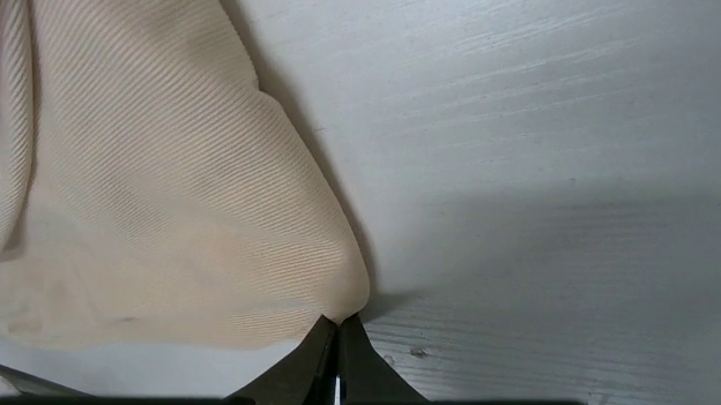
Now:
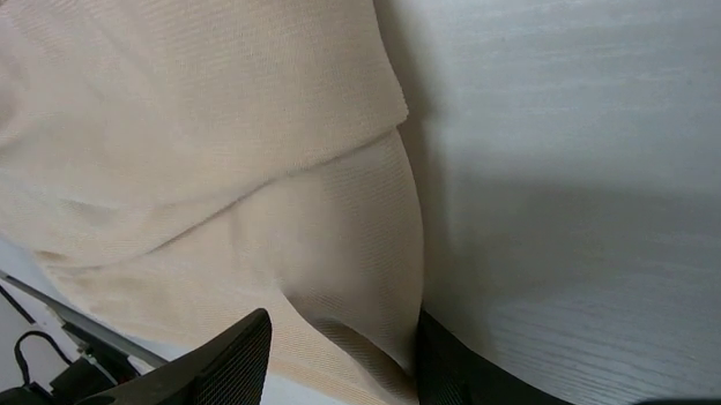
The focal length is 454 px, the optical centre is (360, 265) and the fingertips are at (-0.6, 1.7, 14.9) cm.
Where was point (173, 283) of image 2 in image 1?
[59, 259]
